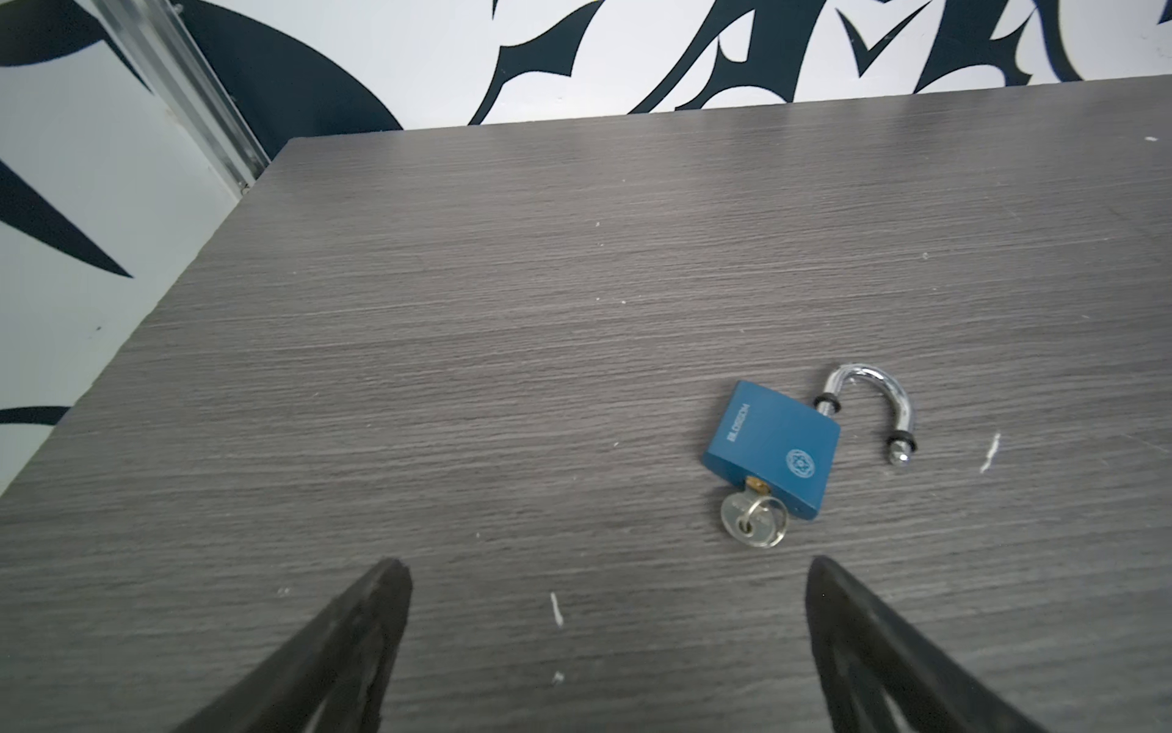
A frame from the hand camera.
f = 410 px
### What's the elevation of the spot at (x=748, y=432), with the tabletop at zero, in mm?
17 millimetres.

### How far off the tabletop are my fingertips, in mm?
61 millimetres.

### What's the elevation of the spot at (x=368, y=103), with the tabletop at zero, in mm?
24 millimetres.

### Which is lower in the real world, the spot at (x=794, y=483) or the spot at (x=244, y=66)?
The spot at (x=794, y=483).

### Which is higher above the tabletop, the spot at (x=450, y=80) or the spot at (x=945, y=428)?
The spot at (x=450, y=80).

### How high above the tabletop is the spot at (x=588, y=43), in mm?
54 millimetres.

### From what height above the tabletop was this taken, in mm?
165 millimetres.

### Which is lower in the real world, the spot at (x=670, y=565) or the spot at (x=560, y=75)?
The spot at (x=670, y=565).

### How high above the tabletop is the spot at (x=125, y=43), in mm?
85 millimetres.

